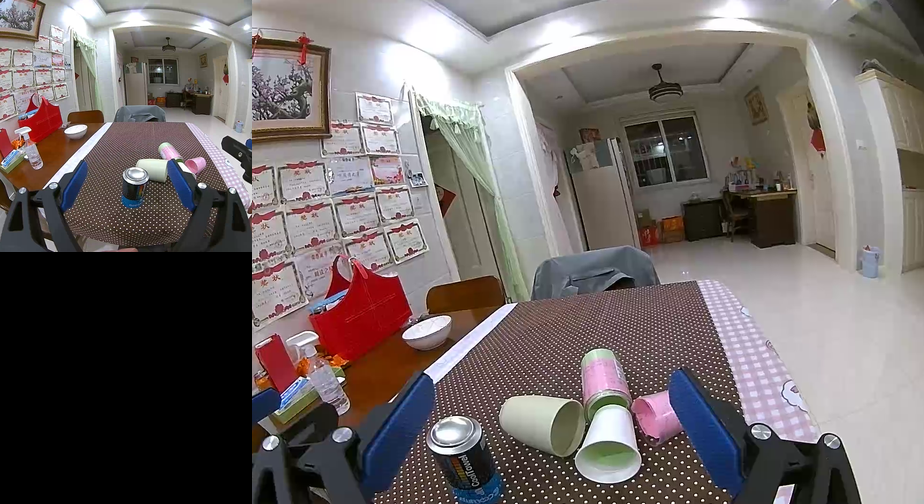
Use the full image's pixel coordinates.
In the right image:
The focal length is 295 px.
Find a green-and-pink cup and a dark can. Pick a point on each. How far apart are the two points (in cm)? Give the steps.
Green-and-pink cup: pixel (605, 381), depth ≈ 38.5 cm
Dark can: pixel (465, 460), depth ≈ 25.7 cm
Difference across the image ≈ 17.0 cm
Depth difference = 38.5 − 25.7 = 12.8 cm
Distance = √(difference across the image² + depth difference²) = √(17.0² + 12.8²) = 21.3 cm
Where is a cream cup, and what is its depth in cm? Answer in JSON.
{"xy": [543, 424], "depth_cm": 32.7}
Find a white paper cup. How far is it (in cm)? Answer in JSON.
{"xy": [610, 448], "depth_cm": 29.8}
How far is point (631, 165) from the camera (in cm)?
466.5
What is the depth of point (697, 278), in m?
2.814
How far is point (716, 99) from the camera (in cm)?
364.4
